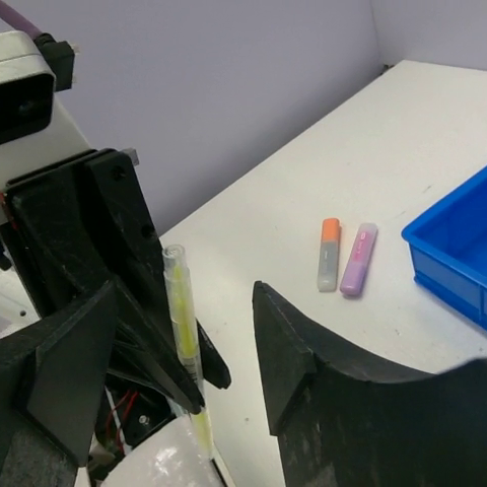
Identify whether the blue tray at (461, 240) is left or right of the gripper in the image.
a: right b: left
a
Identify whether the purple marker is left or right of the gripper in the image.
a: right b: left
a
Find the distance between the purple marker and the camera.
a: 0.495 m b: 0.878 m c: 1.557 m
a
how far forward along the gripper's axis is the blue tray relative to the finger tips
a: 0.103 m b: 0.445 m c: 0.214 m d: 0.924 m
c
